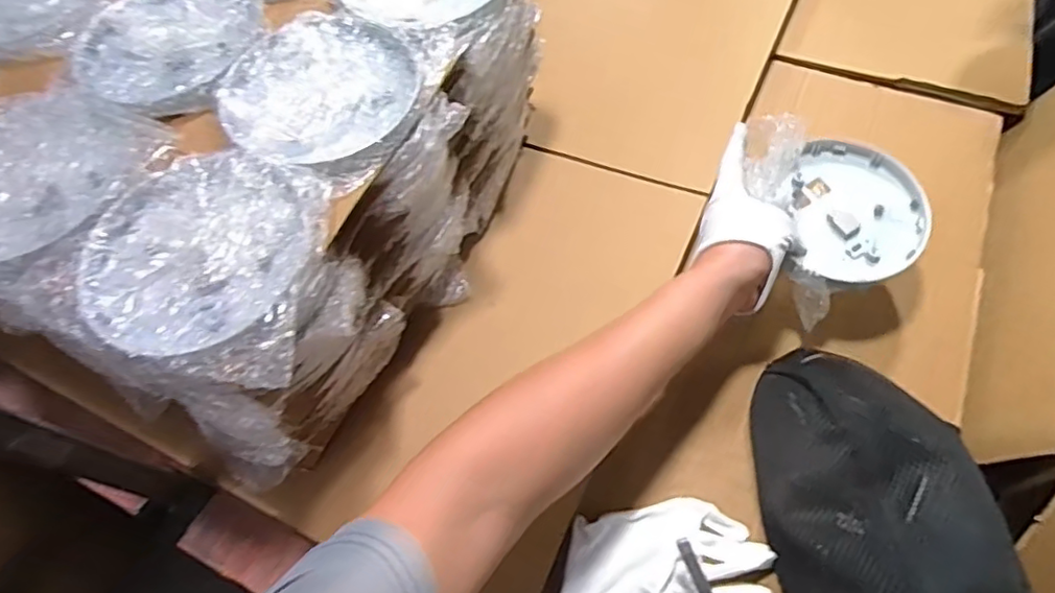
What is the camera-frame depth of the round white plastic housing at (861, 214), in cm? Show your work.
Opposite edges: (843, 141), (843, 288)
True span parallel to the image plane ≈ 12.3 cm
Span in the image = 288 − 141 = 147 px
Focal length ≈ 610 px
Depth = focal length × true span ÷ span in the image = 610 × 12.3 ÷ 147 = 51.0 cm
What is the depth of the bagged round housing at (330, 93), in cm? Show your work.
Opposite edges: (241, 56), (406, 138)
True span parallel to the image plane ≈ 12.8 cm
Span in the image = √((406 − 241)² + (138 − 56)²) = 184 px
Depth = focal length × true span ÷ span in the image = 610 × 12.8 ÷ 184 = 42.4 cm
